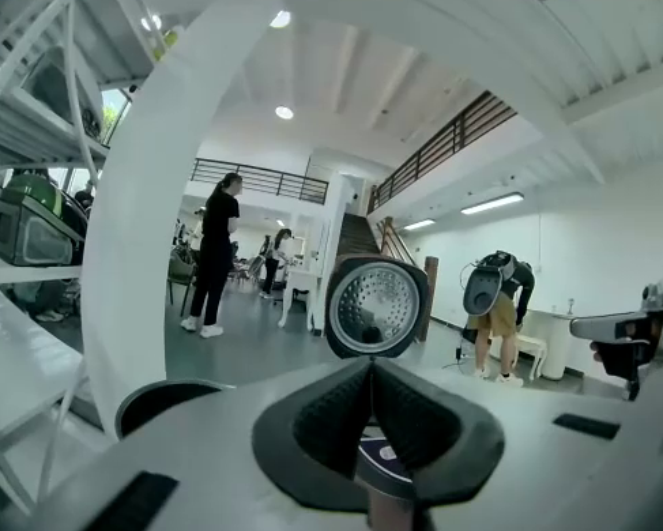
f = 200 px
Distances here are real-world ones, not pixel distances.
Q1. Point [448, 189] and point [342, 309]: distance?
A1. Roughly 3.39 m

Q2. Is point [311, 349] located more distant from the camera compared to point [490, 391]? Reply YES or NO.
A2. YES

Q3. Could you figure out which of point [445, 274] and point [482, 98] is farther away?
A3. Point [445, 274]

